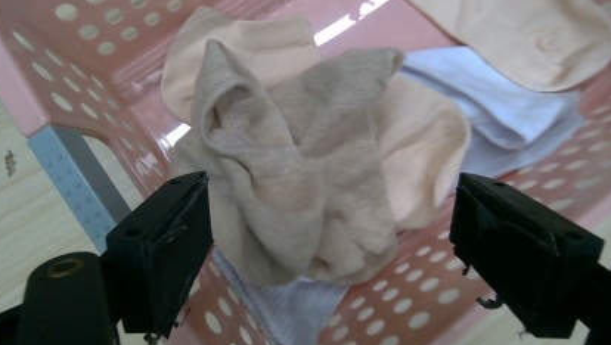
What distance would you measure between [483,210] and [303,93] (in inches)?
3.90

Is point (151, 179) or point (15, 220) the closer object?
point (151, 179)

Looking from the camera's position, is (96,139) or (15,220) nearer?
(96,139)

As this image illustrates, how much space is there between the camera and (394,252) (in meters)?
0.168

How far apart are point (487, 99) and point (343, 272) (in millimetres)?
120

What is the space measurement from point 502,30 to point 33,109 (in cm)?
25.1

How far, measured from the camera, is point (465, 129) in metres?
0.168

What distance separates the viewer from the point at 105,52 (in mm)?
177

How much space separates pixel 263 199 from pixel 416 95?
104 millimetres

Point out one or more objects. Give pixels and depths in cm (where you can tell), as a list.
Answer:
- crumpled beige sock (285, 174)
- peach sock (534, 34): 20.6 cm
- pale blue-white cloth (506, 114): 16.9 cm

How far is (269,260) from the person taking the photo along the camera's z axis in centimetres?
14.0

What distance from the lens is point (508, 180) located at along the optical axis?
0.184 metres

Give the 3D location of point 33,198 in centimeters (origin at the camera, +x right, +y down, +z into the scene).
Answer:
(-16.3, 1.5, 18.9)

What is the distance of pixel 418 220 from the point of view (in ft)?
0.576

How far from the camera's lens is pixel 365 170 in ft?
0.545

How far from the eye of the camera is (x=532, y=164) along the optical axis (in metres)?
0.180

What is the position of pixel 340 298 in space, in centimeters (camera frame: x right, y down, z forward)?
(1.9, 7.0, 17.7)

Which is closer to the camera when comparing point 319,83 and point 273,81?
point 319,83
